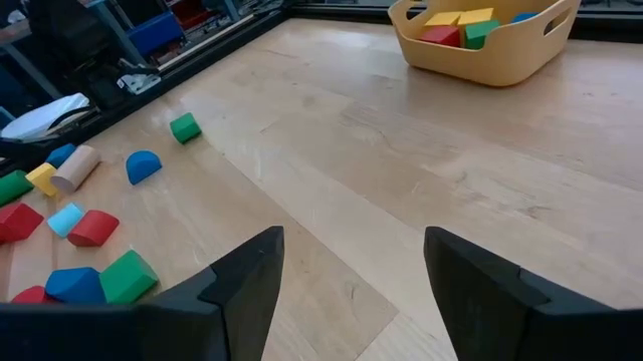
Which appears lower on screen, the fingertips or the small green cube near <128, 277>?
the small green cube near <128, 277>
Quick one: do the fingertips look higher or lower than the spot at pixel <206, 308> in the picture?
higher
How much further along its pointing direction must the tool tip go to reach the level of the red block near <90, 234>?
approx. 17.1 centimeters
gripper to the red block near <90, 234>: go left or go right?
left
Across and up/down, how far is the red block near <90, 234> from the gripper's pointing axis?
left: 22.8 centimeters; down: 9.7 centimeters
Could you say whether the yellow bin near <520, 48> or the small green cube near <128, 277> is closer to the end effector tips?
the small green cube
